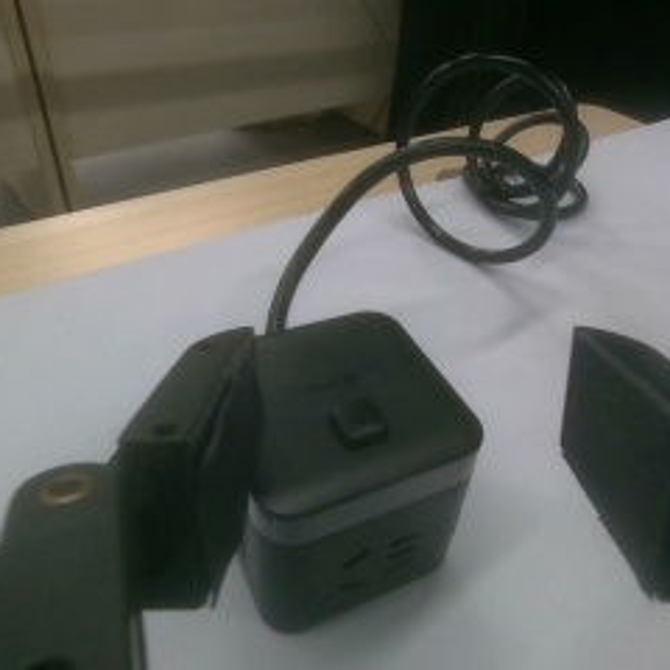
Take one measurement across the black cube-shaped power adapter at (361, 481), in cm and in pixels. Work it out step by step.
True span ≈ 8.1 cm
Opposite edges: (352, 604), (375, 315)
Span in the image = √((375 - 352)² + (604 - 315)²) = 290 px
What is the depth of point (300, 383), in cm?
15.5
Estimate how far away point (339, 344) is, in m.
0.168
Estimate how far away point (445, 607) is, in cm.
17.2
